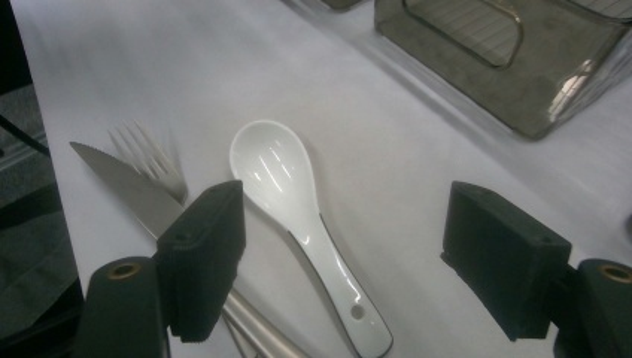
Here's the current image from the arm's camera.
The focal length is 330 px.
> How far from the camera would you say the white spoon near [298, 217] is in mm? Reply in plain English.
The distance between the camera and the white spoon near [298, 217] comes out to 167 mm.
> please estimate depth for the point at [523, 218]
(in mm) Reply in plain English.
The z-distance from the camera to the point at [523, 218] is 76 mm.
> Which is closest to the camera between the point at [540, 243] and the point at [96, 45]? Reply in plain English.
Out of the point at [540, 243] and the point at [96, 45], closest to the camera is the point at [540, 243].
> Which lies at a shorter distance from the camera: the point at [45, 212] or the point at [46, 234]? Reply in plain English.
Between the point at [45, 212] and the point at [46, 234], the one closer to the camera is the point at [46, 234].
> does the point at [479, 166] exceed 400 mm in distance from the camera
no
